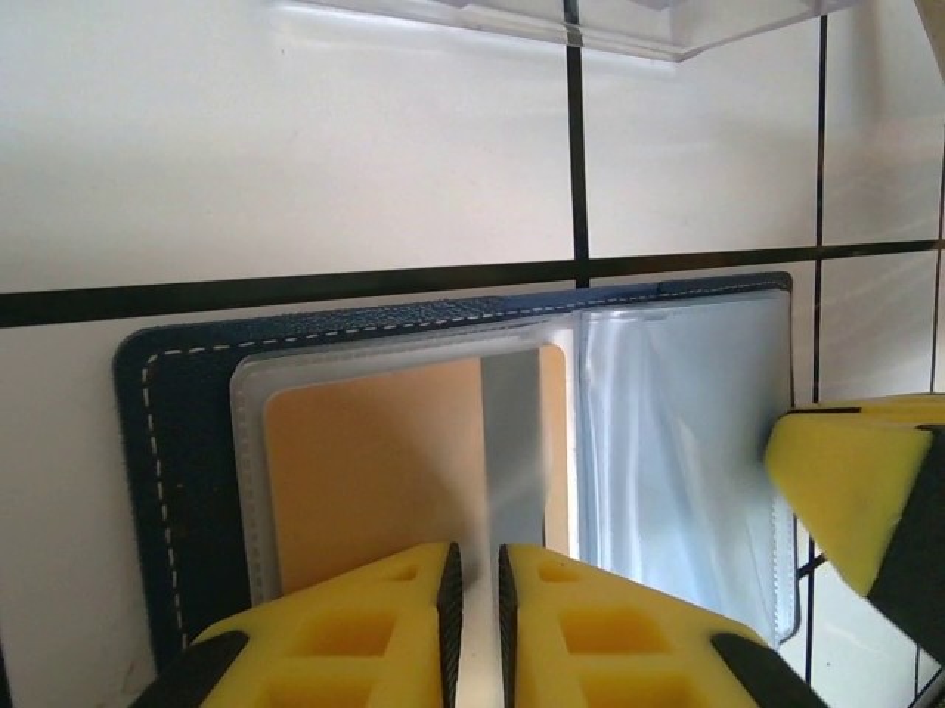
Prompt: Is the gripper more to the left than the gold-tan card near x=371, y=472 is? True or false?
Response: false

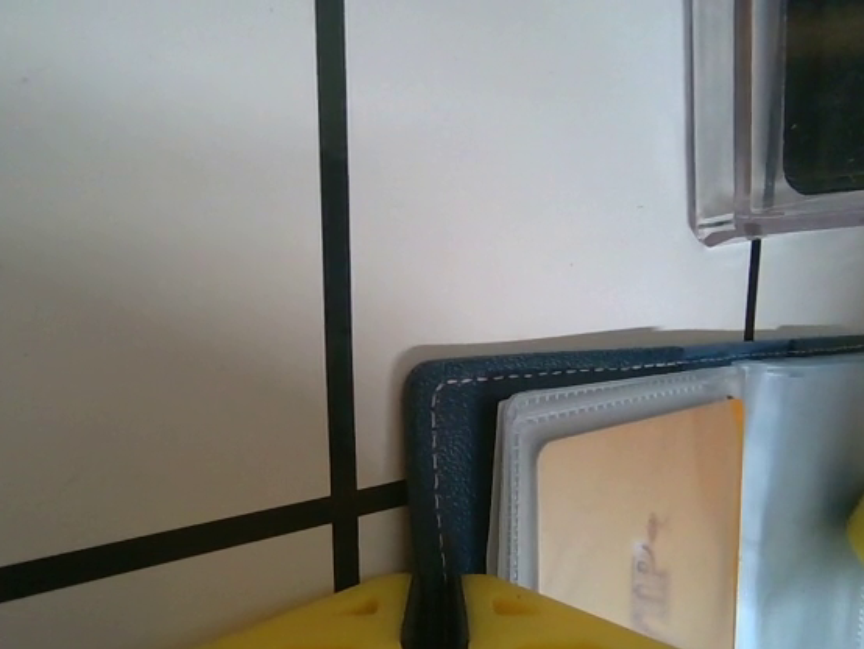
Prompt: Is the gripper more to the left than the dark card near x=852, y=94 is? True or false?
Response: true

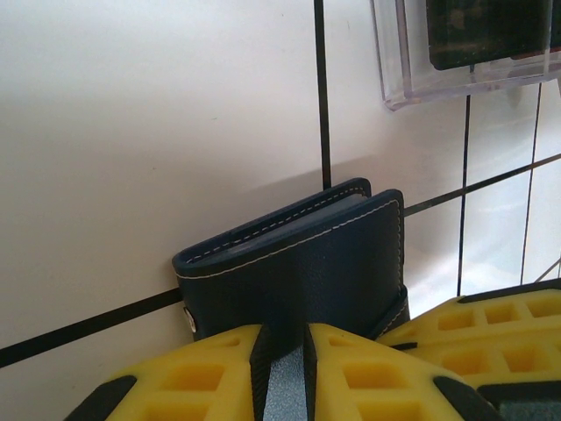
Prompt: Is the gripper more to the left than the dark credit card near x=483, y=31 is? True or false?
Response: true

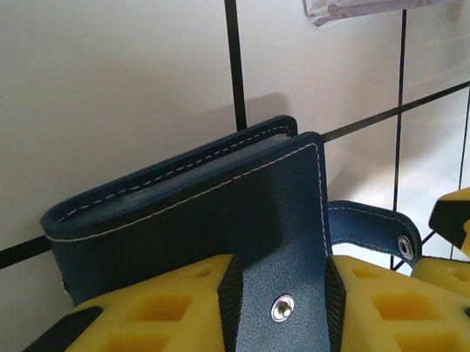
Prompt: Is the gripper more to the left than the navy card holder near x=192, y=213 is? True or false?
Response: false

